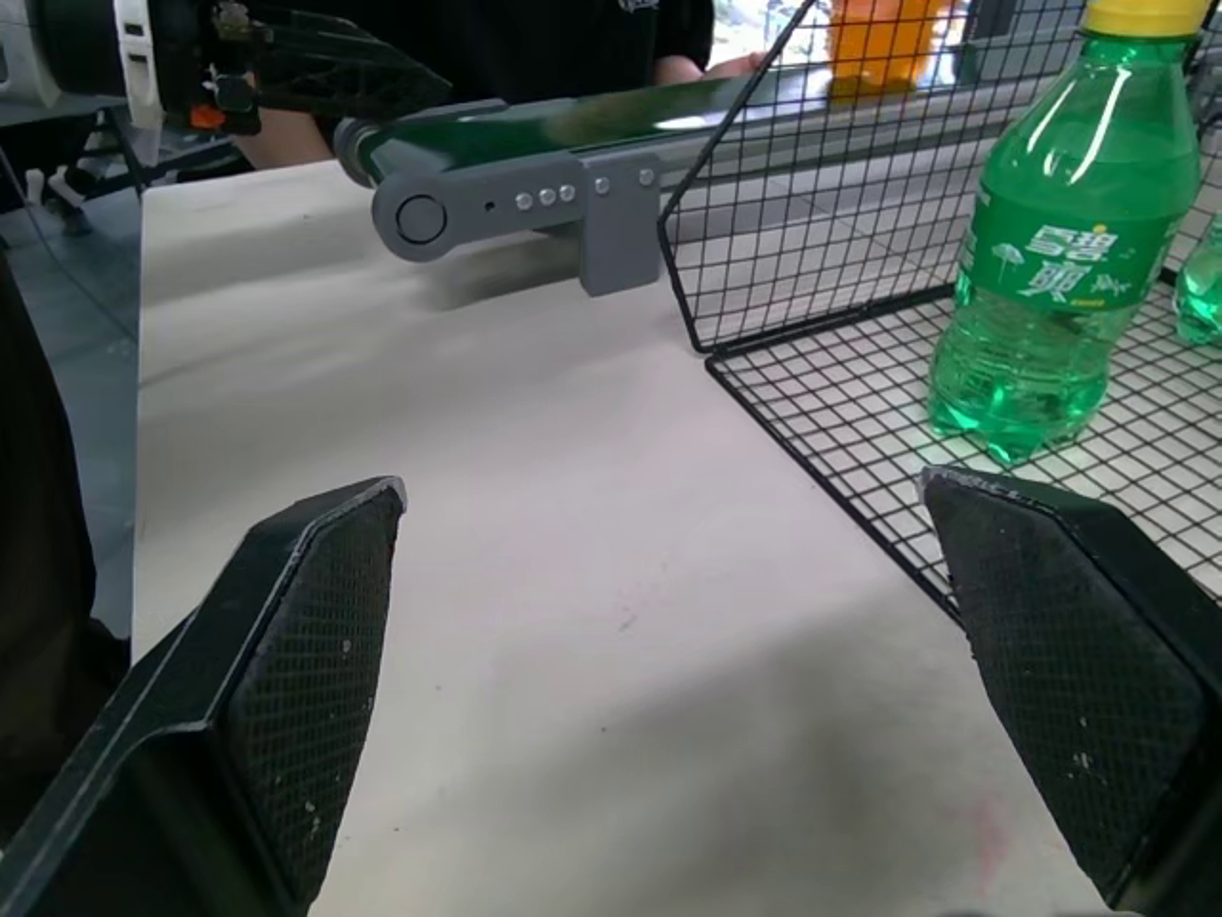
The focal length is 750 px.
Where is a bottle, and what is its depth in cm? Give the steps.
Location: (1093, 180)
Endpoints: (982, 175), (1163, 258)
Size in pixels = √((1163 - 982)² + (258 - 175)²) = 199 px
True size ≈ 6.1 cm
Depth = focal length × true size / size in pixels = 750 × 6.1 / 199 = 23.0 cm
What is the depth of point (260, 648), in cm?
6.2
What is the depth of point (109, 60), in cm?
27.3
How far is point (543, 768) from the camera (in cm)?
18.9
